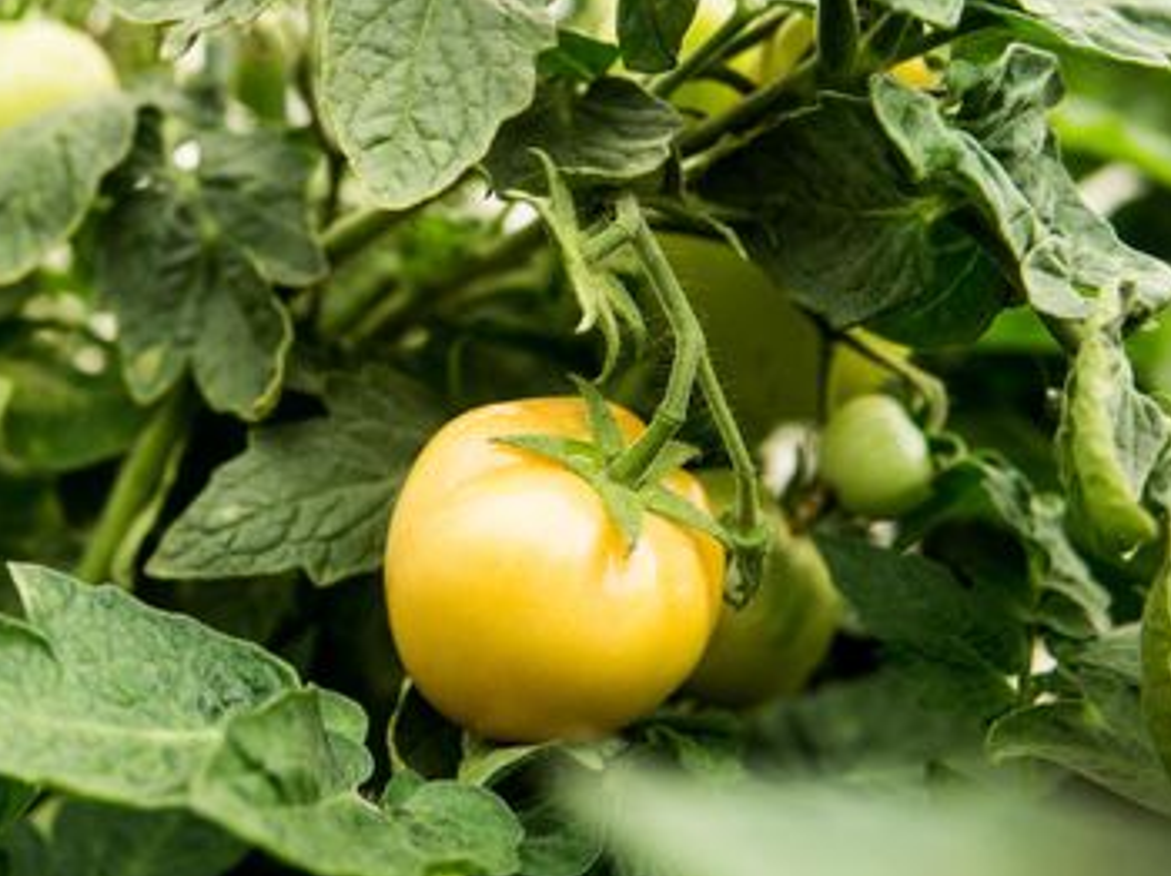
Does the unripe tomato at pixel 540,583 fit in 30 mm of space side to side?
No.

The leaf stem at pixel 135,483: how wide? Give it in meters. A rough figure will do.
About 0.01 m.

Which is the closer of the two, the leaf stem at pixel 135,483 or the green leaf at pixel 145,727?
The green leaf is nearer the lens.

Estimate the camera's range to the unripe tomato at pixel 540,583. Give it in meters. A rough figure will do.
0.57 m from the camera.

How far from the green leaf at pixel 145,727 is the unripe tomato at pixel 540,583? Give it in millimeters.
Around 89 mm, point to point.

